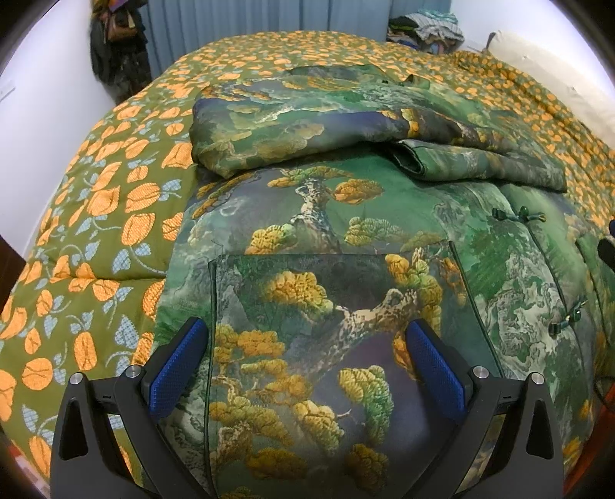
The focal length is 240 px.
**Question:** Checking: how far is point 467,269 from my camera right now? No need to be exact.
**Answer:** 103 mm

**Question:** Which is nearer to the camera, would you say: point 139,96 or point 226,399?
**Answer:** Point 226,399

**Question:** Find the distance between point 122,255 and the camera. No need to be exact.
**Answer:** 138 mm

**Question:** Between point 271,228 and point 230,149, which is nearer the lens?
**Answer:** Point 271,228

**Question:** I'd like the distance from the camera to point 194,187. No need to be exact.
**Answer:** 177 mm

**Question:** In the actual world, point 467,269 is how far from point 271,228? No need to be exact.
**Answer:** 103 mm

